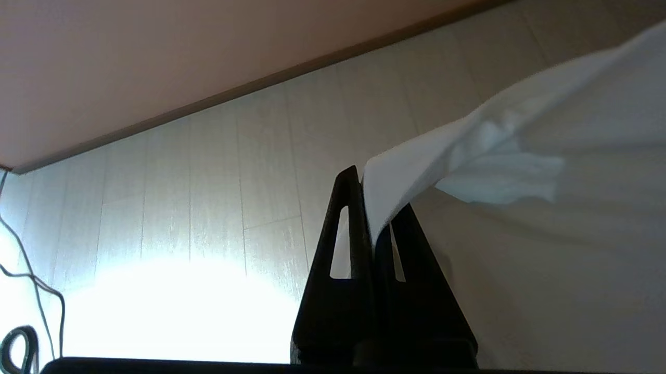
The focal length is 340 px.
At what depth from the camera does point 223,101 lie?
127.3cm

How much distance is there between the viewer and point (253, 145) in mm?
1170

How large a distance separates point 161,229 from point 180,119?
44.4 centimetres

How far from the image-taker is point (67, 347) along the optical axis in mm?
1156

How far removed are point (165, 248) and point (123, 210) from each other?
0.933 ft

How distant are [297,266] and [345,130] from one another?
438mm

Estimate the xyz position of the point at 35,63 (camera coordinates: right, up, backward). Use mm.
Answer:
(-862, 375, -973)

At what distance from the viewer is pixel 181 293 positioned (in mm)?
1070

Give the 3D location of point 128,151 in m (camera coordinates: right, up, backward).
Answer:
(-0.833, 0.165, -1.372)

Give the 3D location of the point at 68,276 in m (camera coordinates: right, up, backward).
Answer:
(-0.996, -0.317, -1.265)

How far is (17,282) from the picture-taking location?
1.338m

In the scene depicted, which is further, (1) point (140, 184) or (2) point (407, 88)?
(1) point (140, 184)

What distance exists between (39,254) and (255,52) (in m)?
1.212

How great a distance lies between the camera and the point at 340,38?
1.046 metres

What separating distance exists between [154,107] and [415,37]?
3.108 ft

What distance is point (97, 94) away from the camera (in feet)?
3.693

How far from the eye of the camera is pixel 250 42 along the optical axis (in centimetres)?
102.5

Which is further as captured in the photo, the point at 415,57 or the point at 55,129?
the point at 55,129

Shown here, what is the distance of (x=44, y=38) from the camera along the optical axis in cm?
90.2

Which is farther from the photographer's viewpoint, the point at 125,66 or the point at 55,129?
the point at 55,129

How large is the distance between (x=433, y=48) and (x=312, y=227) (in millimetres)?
651
